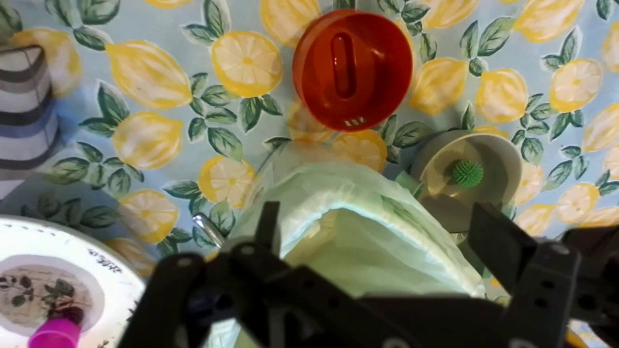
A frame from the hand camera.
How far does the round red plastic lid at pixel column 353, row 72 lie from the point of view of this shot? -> 16.5 in
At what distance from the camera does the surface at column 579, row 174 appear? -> 22.3 in
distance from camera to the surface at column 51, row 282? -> 18.9 in
